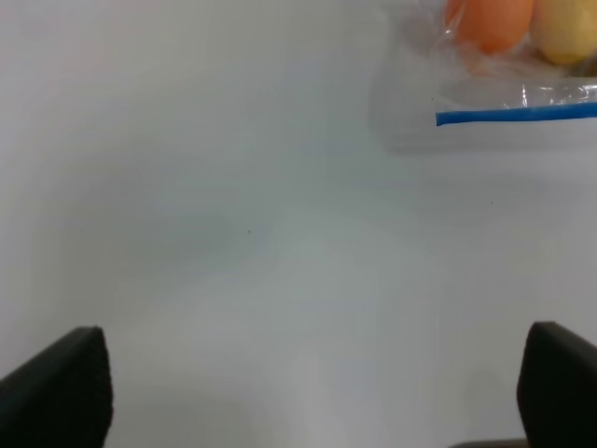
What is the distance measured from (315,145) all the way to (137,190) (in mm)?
129

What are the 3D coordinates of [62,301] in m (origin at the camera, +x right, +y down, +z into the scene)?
(-0.157, 0.054, 0.382)

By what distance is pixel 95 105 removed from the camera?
41.2cm

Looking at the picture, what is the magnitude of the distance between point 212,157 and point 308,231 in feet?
0.28

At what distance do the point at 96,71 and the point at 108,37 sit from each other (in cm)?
2.8

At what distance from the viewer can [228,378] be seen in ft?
1.21

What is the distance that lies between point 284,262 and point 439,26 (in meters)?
0.21

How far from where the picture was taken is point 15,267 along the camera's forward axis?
38.8 cm

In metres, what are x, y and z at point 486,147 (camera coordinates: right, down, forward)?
(0.133, -0.051, 0.400)

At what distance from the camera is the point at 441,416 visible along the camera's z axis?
1.188ft

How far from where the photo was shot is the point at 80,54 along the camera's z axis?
42.1 centimetres

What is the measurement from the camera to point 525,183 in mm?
394

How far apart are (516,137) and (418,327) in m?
0.15

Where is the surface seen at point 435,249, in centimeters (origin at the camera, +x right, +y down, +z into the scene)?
(9.3, 2.0, 38.5)

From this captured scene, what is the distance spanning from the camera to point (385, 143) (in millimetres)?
402

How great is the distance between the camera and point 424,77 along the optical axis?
41.2cm

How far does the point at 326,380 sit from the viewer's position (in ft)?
1.21

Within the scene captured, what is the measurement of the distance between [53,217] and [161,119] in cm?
10.0
